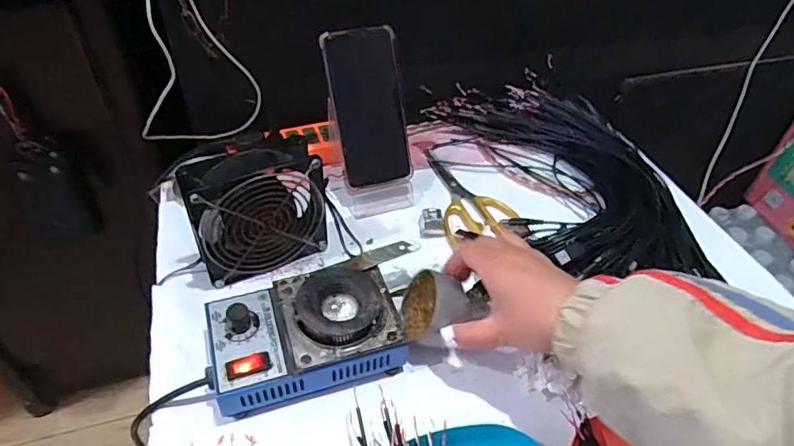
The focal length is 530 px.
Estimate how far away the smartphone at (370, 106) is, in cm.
57.4
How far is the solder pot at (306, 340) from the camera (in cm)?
44.1
